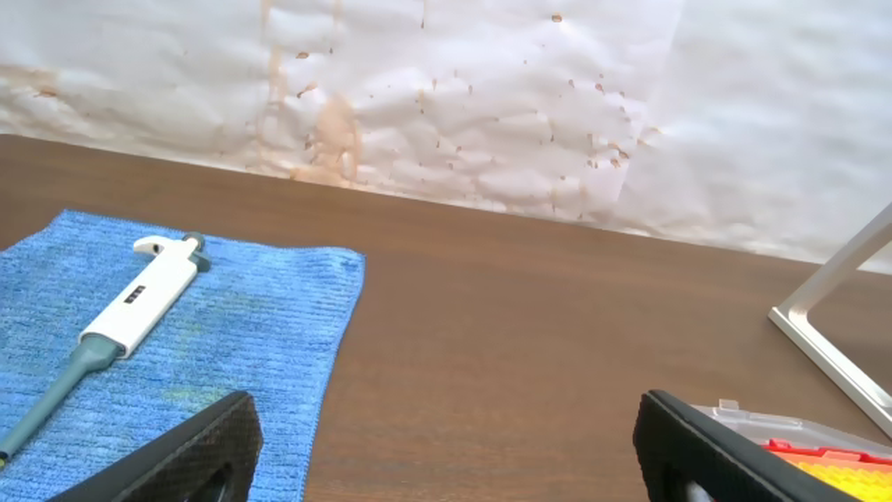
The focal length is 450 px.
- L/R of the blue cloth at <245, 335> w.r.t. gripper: left
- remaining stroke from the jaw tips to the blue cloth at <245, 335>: 19.3 centimeters
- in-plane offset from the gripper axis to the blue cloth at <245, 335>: left: 15.6 centimeters and down: 13.2 centimeters
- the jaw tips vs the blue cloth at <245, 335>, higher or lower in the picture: lower
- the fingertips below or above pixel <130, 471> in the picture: above
